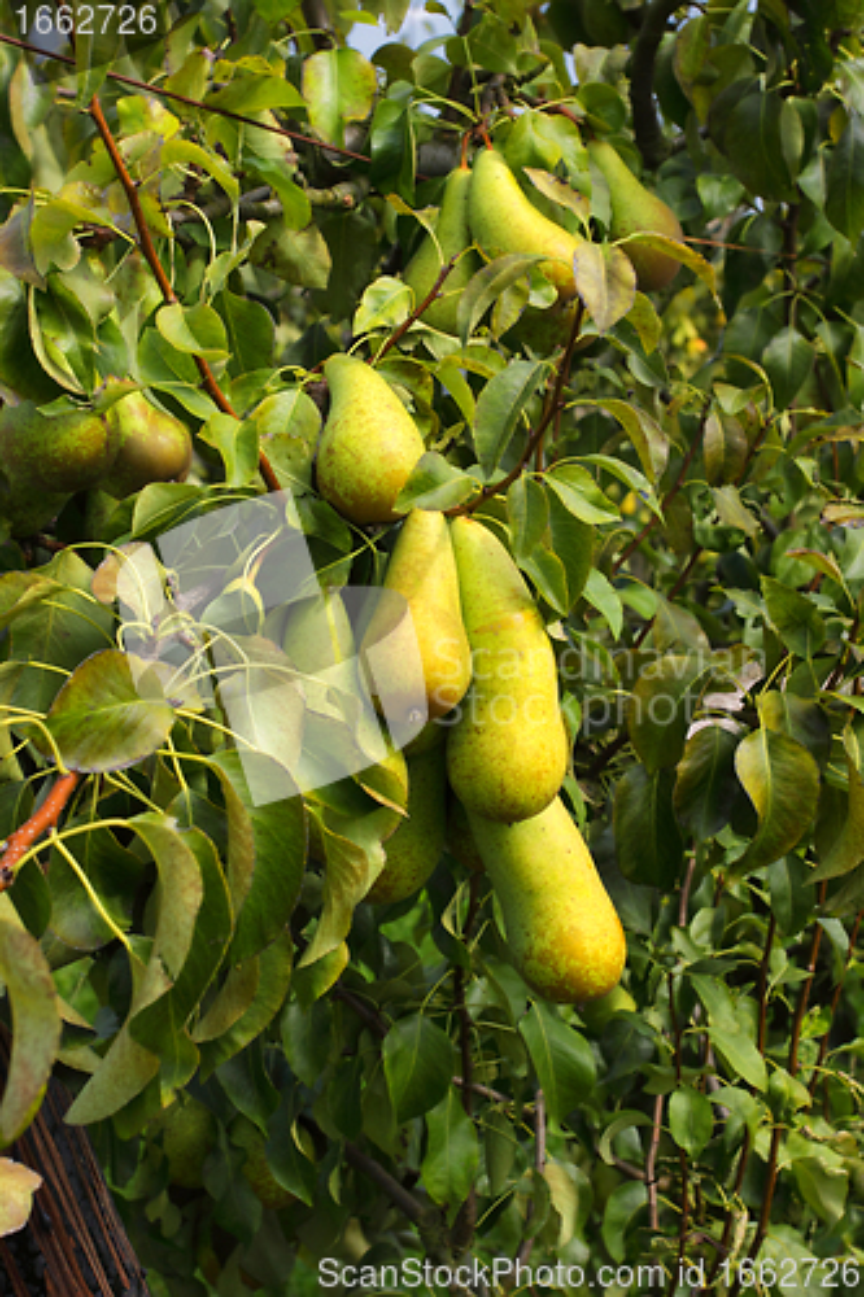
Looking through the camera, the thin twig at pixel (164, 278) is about 655 mm away.
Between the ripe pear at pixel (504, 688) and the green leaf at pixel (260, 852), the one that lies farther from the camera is the ripe pear.
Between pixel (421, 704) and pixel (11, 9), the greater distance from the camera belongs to pixel (11, 9).
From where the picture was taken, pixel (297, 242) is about 899 mm away.
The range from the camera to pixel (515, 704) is 669 mm.
